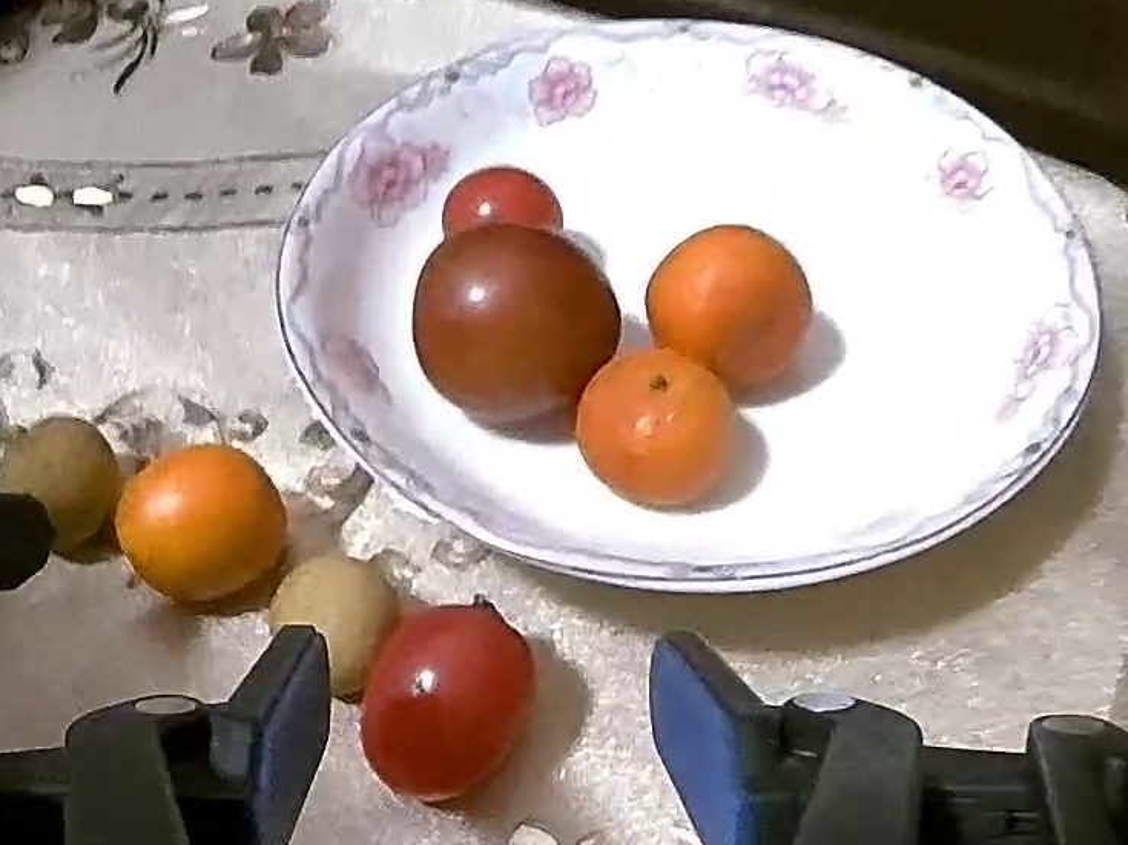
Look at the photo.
the glossy oval red tomato at (444, 698) real width: 2.9 cm
depth of the glossy oval red tomato at (444, 698): 18.5 cm
